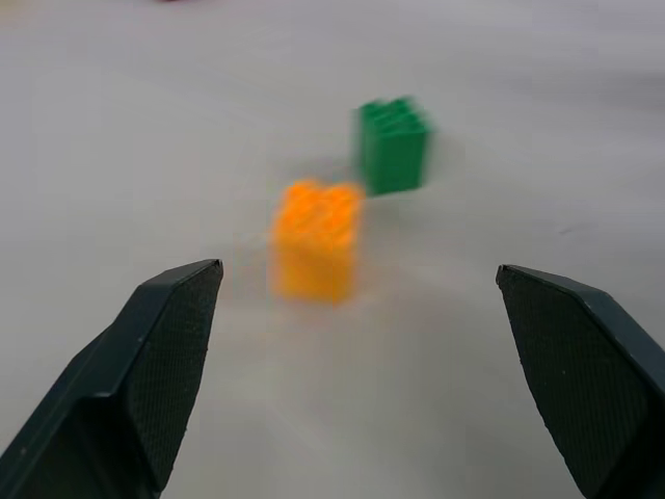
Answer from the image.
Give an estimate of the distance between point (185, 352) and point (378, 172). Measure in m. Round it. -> Approx. 0.15 metres
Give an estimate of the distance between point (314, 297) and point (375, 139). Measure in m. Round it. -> Approx. 0.09 metres
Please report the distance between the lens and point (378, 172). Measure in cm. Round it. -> Approx. 21 centimetres
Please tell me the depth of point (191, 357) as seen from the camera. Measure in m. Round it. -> Approx. 0.08 metres
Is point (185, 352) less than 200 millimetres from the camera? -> Yes
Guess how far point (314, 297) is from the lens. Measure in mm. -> Approx. 160 millimetres
